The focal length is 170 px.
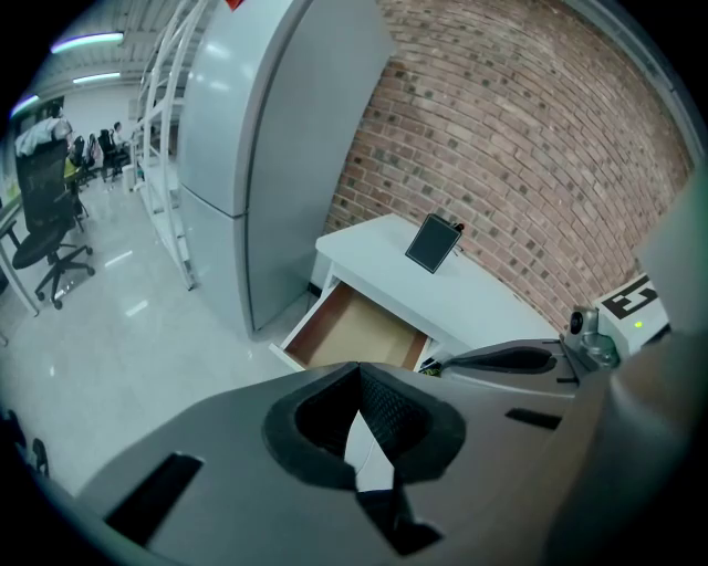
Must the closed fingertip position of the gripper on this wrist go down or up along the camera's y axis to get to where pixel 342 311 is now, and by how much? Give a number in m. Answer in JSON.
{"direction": "down", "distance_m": 0.039}

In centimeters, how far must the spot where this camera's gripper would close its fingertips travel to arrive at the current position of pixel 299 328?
29.4

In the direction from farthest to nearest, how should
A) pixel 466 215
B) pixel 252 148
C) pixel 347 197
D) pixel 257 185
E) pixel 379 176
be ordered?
pixel 347 197 > pixel 379 176 > pixel 466 215 > pixel 257 185 > pixel 252 148

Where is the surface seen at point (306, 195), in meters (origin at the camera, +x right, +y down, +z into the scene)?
(-0.190, -0.343, 0.609)

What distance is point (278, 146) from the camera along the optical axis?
360 millimetres

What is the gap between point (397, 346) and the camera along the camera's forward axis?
47.6cm

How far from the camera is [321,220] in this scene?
0.836 meters

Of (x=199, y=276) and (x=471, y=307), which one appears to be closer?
(x=471, y=307)

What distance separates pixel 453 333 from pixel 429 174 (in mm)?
700

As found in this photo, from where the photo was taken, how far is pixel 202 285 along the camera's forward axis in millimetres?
746

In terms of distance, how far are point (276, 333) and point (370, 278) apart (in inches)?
31.97

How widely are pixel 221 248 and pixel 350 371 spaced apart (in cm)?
58.6

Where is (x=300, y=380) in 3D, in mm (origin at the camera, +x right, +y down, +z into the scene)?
(-29, 53, 79)

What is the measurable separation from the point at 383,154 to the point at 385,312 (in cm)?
71.1

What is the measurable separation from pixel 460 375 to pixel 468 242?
78.9 cm

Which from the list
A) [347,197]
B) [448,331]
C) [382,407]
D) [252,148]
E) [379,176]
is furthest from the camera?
[347,197]

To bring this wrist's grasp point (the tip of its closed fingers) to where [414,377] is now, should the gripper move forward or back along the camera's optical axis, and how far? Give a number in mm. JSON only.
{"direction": "back", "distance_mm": 31}

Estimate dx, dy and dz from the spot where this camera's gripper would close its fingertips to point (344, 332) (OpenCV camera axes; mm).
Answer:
(-38, 96, 366)

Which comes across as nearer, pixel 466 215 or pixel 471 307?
pixel 471 307

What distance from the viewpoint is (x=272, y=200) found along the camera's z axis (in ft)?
1.547

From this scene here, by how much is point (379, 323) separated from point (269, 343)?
0.657 m

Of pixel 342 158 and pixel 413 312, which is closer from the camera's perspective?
pixel 413 312

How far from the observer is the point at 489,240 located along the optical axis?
64.6 centimetres

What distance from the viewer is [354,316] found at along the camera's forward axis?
19.85 inches

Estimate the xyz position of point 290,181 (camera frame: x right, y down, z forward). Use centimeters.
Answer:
(-21.5, -33.2, 49.1)

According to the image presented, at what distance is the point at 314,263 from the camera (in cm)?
107.7

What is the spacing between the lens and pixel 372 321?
19.91 inches
